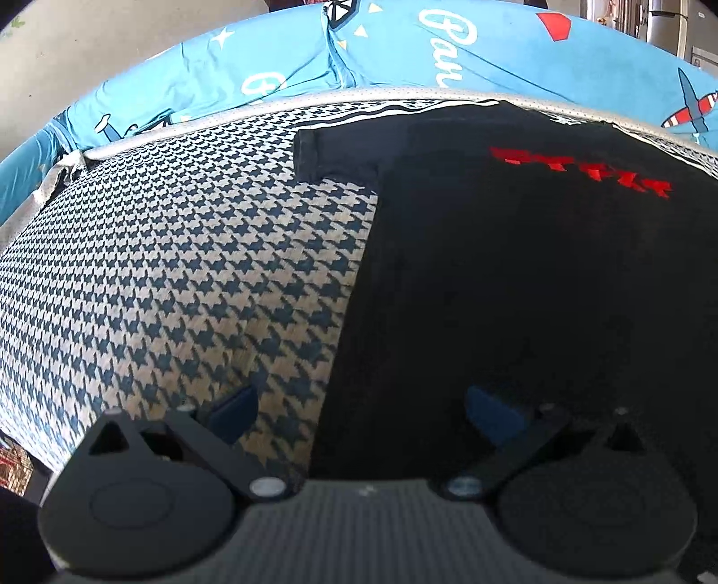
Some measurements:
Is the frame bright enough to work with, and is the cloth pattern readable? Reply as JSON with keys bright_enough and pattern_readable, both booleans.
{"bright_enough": true, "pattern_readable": true}
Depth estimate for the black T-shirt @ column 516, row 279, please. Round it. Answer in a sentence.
Seen from the camera, the black T-shirt @ column 516, row 279 lies at a depth of 19 cm.
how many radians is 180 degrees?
pi, about 3.14 rad
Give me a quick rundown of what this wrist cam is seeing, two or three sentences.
A black T-shirt with red marks on it is spread out on a houndstooth-patterned cover. Behind it is a light blue printed fabric with white lettering and colorful shapes. The dark gripper fingers show along the bottom of the frame.
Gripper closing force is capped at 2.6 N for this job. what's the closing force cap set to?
2.6 N
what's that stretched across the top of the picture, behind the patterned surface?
light blue printed fabric
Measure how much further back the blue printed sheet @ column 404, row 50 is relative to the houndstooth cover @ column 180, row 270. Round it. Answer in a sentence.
Subtracting the depth of the houndstooth cover @ column 180, row 270 from that of the blue printed sheet @ column 404, row 50 gives 14 cm.
